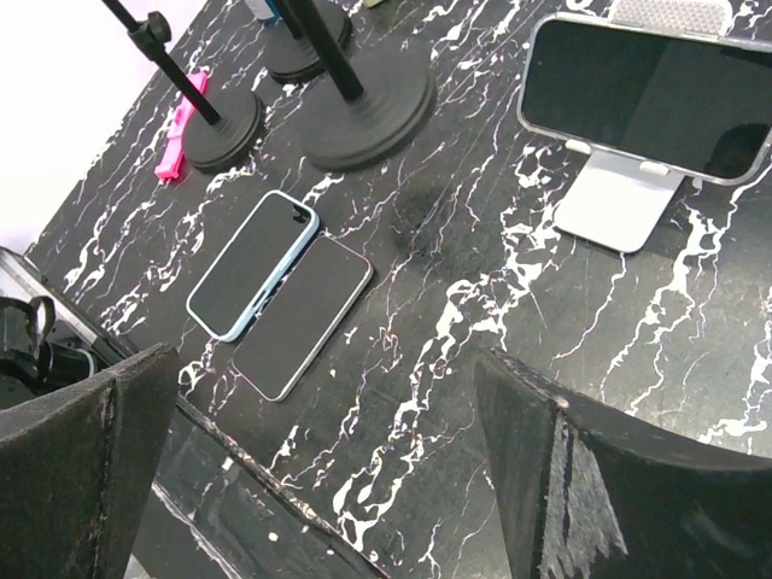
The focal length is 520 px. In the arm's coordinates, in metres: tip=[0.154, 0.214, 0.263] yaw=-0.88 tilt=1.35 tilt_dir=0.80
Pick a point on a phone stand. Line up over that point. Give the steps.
Phone stand: pixel (610, 208)
Spot straight below the gripper: (499, 464)
Gap right in the image ≈ 0.107 m
Gap up in the image ≈ 0.171 m
Image right, in the arm's axes = (cos(yaw), sin(yaw)) = (cos(-0.88), sin(-0.88)) = (0.637, -0.771)
Image up, in the arm's axes = (-sin(yaw), cos(yaw)) = (0.771, 0.637)
Move = gap right * image right + gap up * image up = 0.107 * (0.637, -0.771) + 0.171 * (0.771, 0.637) = (0.200, 0.026) m
Goal = tip + move = (0.154, 0.214) + (0.200, 0.026) = (0.354, 0.240) m
Length of the move = sqrt(0.200^2 + 0.026^2) = 0.202 m
Lined up to begin with (within 0.02 m)? 0.202 >= 0.02, so no
